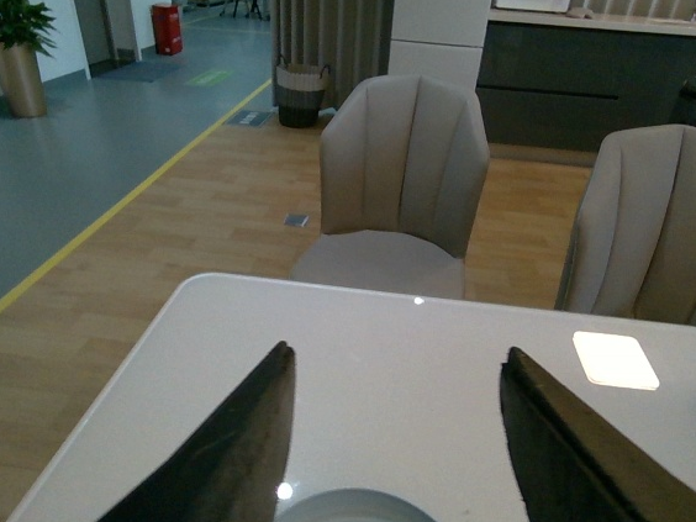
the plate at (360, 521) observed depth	446 mm
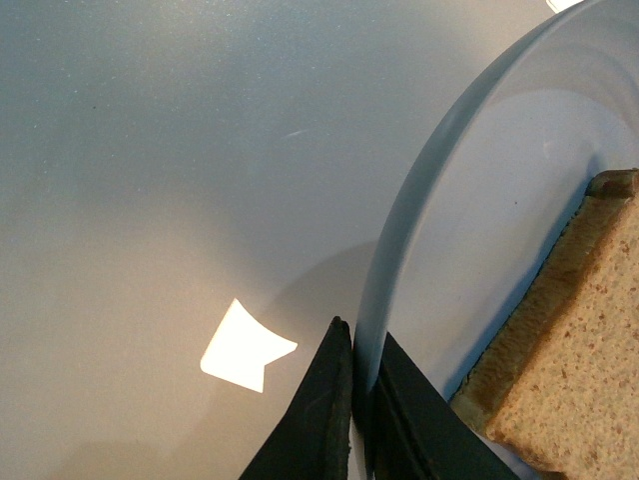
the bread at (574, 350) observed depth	131 mm
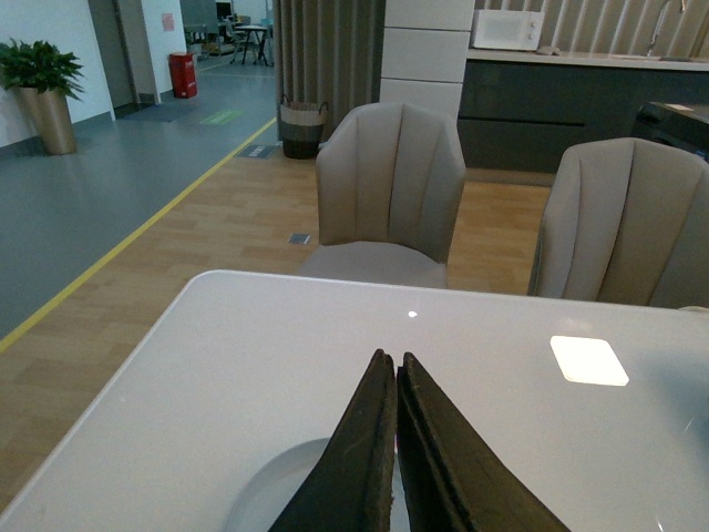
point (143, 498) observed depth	436 mm
